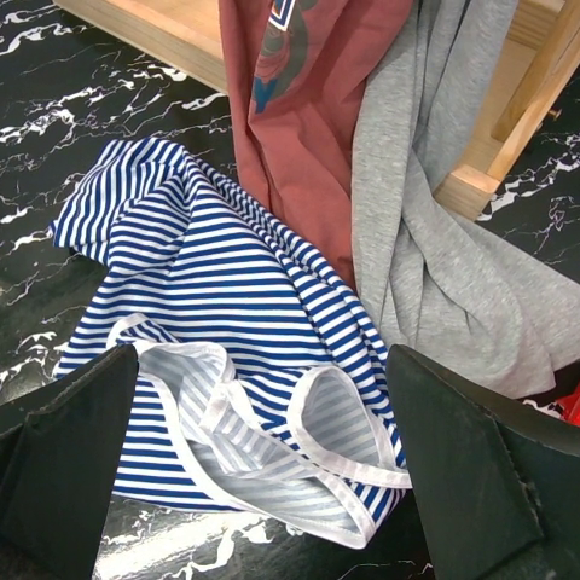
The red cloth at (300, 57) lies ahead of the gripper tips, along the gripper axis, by 25.6 cm.
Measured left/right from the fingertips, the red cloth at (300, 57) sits 2.7 cm to the right.
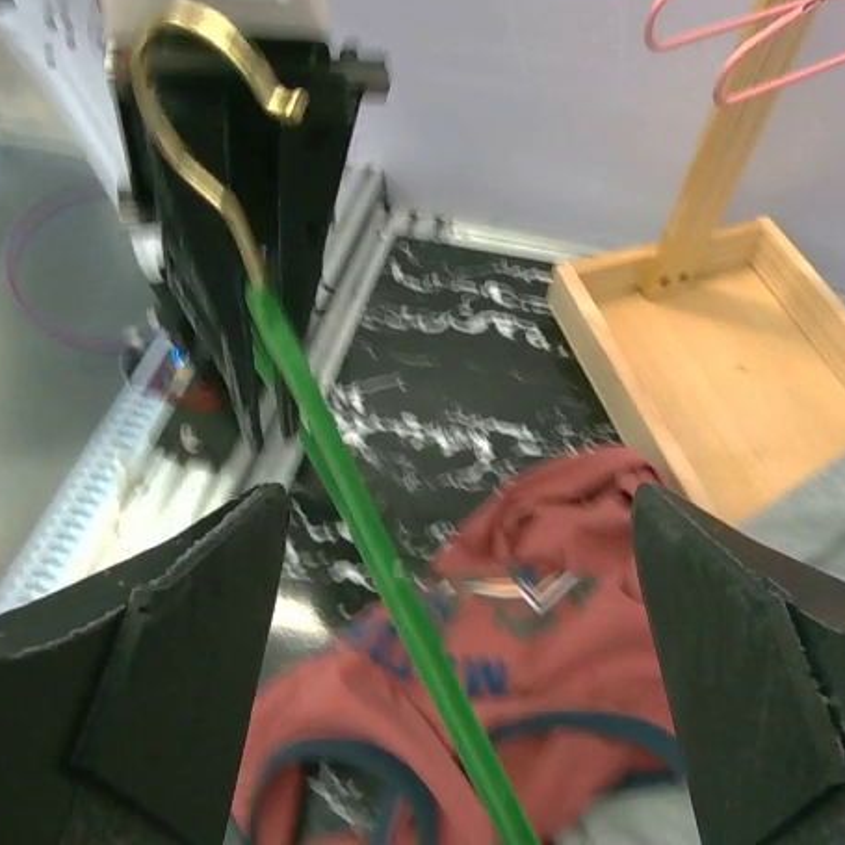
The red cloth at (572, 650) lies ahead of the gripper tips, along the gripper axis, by 9.6 cm.
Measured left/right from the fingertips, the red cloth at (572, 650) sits 7.0 cm to the right.
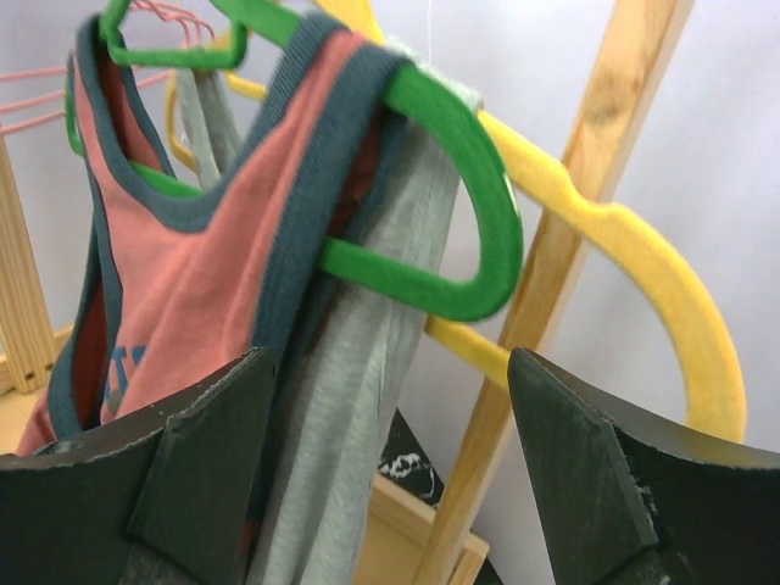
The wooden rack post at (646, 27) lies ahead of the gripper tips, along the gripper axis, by 6.3 cm.
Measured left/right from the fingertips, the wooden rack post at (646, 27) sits 7.3 cm to the right.
